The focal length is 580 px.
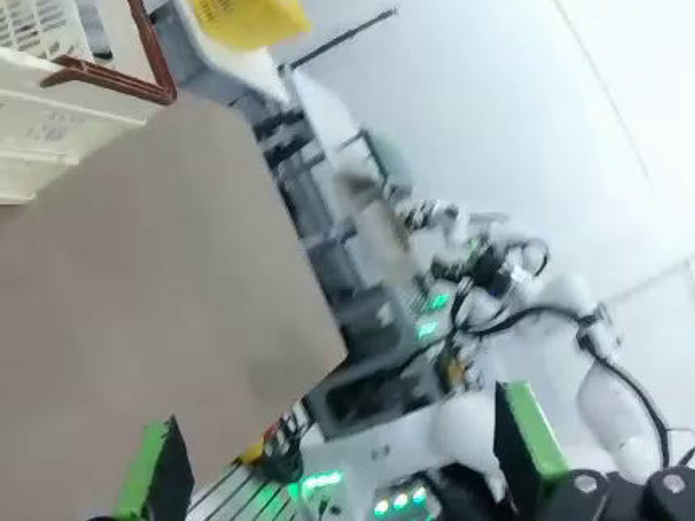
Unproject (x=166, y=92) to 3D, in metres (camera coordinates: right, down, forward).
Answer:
(-0.154, -0.143, 0.467)

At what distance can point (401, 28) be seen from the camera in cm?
439.9

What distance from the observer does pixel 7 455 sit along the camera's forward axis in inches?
15.59

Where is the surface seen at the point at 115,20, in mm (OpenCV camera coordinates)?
(-214, -221, 477)

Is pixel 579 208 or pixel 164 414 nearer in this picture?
pixel 164 414

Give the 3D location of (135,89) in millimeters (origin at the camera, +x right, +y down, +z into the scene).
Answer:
(-165, -133, 422)

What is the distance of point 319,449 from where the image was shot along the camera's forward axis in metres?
1.118

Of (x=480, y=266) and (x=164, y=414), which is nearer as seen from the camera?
(x=164, y=414)

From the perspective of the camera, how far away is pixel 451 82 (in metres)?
4.362

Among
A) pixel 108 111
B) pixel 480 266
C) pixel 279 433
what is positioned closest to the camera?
pixel 108 111

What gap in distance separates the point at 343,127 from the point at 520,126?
1.798 metres

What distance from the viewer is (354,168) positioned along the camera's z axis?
2986mm

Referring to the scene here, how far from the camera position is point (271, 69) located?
5.433 feet

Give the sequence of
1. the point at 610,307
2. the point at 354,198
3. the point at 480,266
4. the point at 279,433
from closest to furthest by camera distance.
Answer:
1. the point at 279,433
2. the point at 480,266
3. the point at 354,198
4. the point at 610,307

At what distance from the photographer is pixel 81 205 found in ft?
2.052

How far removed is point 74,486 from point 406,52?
175.08 inches

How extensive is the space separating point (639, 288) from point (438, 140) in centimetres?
196.2

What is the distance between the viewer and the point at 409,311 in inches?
108.91

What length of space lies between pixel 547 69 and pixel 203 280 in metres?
3.966

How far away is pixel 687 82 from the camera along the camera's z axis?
3.708 m

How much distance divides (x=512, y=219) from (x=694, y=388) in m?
2.054

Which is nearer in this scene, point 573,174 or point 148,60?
point 148,60

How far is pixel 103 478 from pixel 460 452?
26.27 inches
